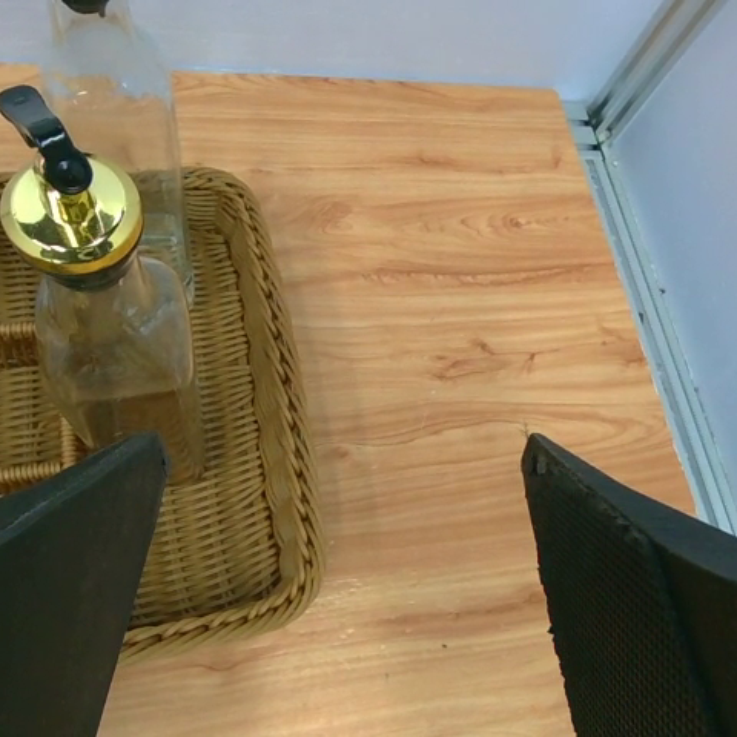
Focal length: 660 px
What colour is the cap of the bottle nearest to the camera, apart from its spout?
The cap is gold.
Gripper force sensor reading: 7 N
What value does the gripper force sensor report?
The gripper force sensor reports 7 N.
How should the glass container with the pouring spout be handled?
It should be gripped gently around its body and kept upright, as it is made of glass and holds some liquid.
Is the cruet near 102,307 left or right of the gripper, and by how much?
left by 0.074 m
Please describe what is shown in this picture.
The picture shows two glass bottles in a woven basket on a wood-grain surface beside pale panels, with dark gripper fingers at the lower edges.
